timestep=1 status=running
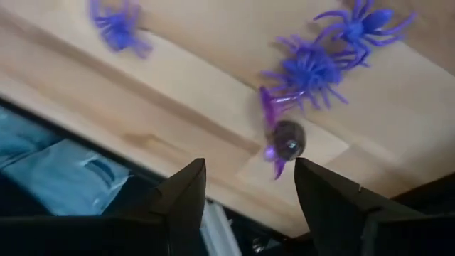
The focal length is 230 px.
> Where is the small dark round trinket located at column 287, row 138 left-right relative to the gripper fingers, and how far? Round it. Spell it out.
Right: two centimetres.
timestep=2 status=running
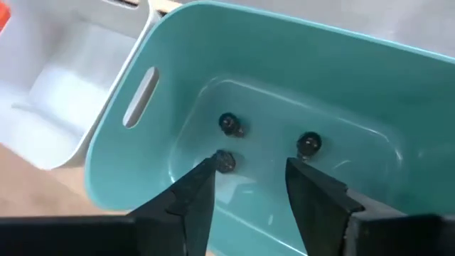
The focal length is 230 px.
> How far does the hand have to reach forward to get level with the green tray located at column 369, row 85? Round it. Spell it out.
Five centimetres.
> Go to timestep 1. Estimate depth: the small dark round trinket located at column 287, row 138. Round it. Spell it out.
Twelve centimetres.
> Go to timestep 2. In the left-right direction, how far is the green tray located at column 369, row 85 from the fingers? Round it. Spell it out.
Right: eight centimetres.
